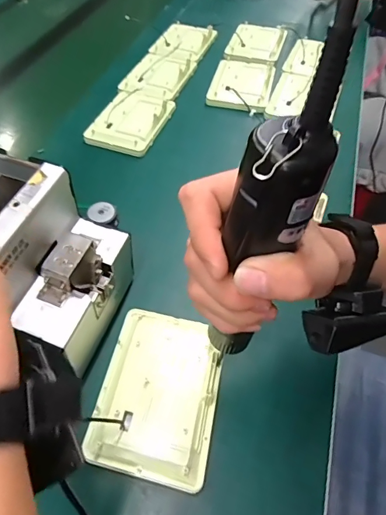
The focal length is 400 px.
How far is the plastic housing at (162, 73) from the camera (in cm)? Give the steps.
Edge pixels: (117, 88), (197, 63)
Real span ≈ 14.7 cm
Span in pixels = √((197 − 117)² + (88 − 63)²) = 84 px
Depth = focal length × real span ÷ span in pixels = 400 × 14.7 ÷ 84 = 70.0 cm
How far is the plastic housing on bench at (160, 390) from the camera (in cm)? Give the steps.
Edge pixels: (185, 319), (138, 478)
Real span ≈ 14.4 cm
Span in pixels = √((185 − 138)² + (478 − 319)²) = 166 px
Depth = focal length × real span ÷ span in pixels = 400 × 14.4 ÷ 166 = 34.7 cm
